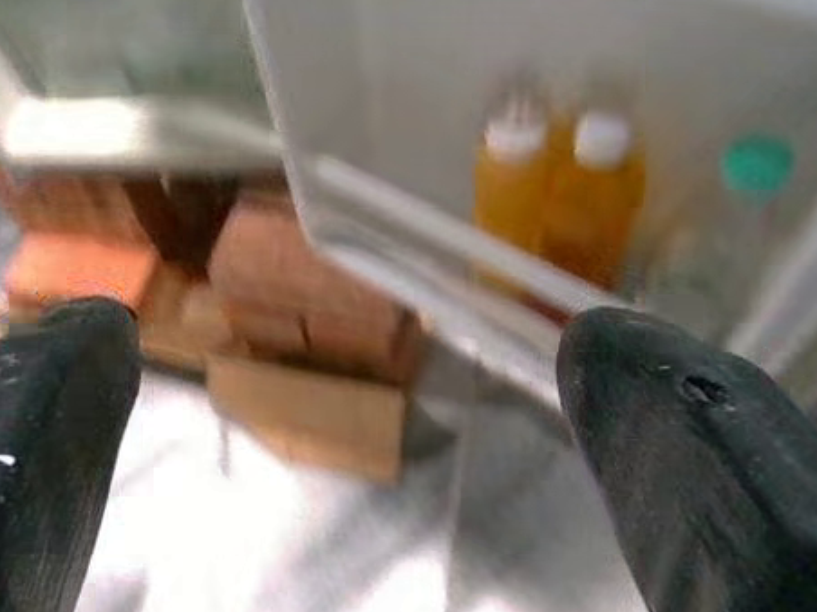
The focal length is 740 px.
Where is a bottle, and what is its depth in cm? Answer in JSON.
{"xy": [593, 203], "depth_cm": 43.5}
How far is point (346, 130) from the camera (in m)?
0.548
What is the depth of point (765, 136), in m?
0.340
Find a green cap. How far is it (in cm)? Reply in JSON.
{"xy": [758, 159], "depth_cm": 34.4}
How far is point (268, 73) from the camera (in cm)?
48.5
